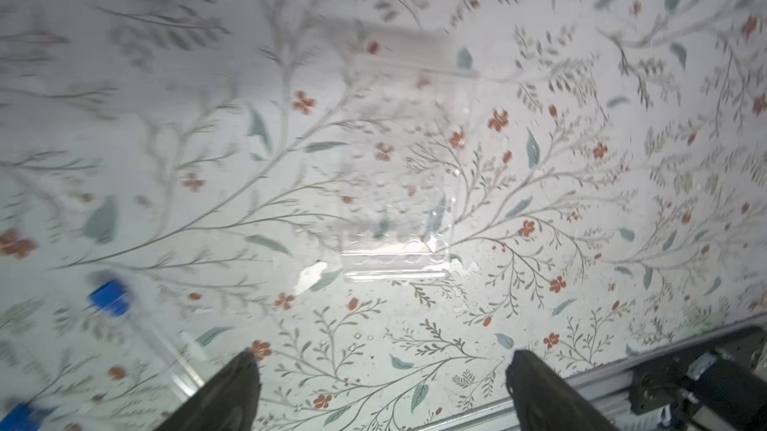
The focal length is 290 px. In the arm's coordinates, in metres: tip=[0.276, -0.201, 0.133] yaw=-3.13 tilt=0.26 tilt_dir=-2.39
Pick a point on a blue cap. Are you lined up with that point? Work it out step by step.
Blue cap: pixel (110, 297)
Where the gripper would land: (351, 221)
Gap right in the image ≈ -0.158 m
Gap up in the image ≈ -0.033 m
Image right, in the arm's axes = (cos(yaw), sin(yaw)) = (cos(-3.13), sin(-3.13)) = (-1.000, -0.012)
Image up, in the arm's axes = (-sin(yaw), cos(yaw)) = (0.012, -1.000)
Move = gap right × image right + gap up × image up = -0.158 × (-1.000, -0.012) + (-0.033) × (0.012, -1.000) = (0.158, 0.035) m
New position = tip + move = (0.276, -0.201) + (0.158, 0.035) = (0.434, -0.166) m
Length of the move = √(0.158² + 0.035²) = 0.162 m
Lined up (within 0.02 m)? 0.162 ≥ 0.02, so no
